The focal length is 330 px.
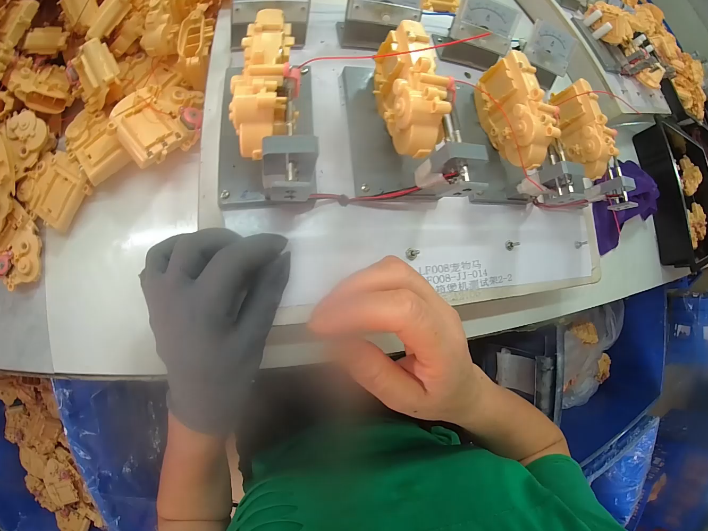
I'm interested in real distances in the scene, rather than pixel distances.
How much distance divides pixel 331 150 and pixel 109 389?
17.00 inches

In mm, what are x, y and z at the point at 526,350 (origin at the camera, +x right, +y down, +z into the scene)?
(316, 154, 526)

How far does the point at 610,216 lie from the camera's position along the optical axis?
1.271 ft

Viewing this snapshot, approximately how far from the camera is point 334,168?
0.781ft

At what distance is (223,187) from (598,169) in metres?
0.320

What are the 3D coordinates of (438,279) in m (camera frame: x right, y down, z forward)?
(0.066, 0.011, 0.249)

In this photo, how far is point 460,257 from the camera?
0.839ft

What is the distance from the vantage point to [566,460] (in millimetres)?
234

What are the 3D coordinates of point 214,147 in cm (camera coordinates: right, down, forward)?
(-10.1, -8.6, 21.3)

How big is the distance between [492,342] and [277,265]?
0.592 m

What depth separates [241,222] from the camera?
0.219m

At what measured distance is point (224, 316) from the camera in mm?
172

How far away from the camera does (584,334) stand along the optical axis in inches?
27.54

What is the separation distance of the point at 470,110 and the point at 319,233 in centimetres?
18.1

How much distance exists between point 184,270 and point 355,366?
0.110 m

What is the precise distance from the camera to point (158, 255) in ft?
0.580

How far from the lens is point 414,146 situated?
0.191 m
